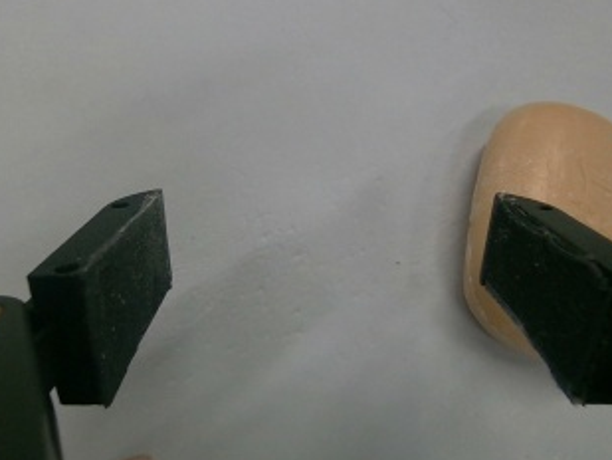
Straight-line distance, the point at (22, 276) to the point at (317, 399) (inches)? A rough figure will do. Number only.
4
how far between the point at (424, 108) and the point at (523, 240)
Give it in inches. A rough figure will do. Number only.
4
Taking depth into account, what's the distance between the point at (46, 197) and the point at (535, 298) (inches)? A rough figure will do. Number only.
5
